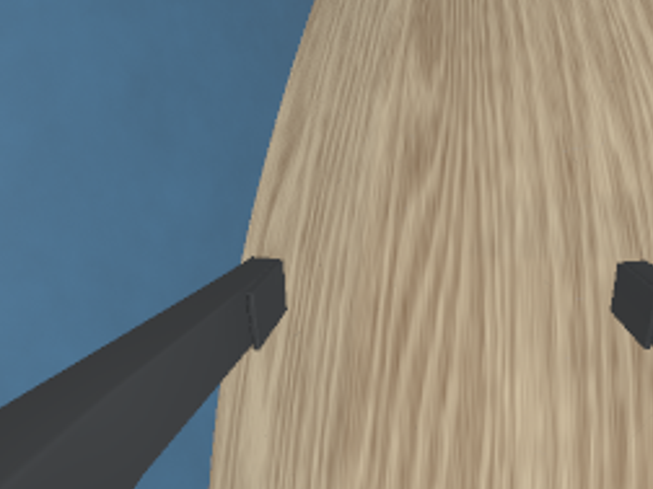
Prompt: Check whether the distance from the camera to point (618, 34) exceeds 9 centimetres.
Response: yes

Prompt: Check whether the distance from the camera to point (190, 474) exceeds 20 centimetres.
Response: yes

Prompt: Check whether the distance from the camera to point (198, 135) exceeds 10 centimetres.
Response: yes

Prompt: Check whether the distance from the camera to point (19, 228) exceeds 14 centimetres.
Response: yes

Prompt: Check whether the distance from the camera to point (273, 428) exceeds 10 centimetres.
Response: yes

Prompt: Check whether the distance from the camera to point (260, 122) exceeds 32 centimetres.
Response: yes

